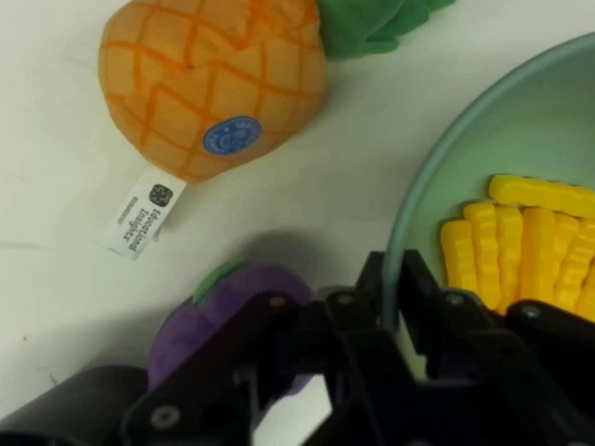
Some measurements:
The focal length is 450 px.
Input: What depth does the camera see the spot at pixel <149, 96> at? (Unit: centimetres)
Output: 16.2 centimetres
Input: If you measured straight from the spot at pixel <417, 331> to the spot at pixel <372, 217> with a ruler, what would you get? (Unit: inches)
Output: 4.3 inches
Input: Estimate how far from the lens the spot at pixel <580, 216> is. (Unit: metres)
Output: 0.195 metres
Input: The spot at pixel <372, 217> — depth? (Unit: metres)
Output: 0.240 metres
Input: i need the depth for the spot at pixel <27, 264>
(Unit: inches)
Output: 9.9 inches
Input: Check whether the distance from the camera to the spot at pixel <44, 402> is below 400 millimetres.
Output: yes
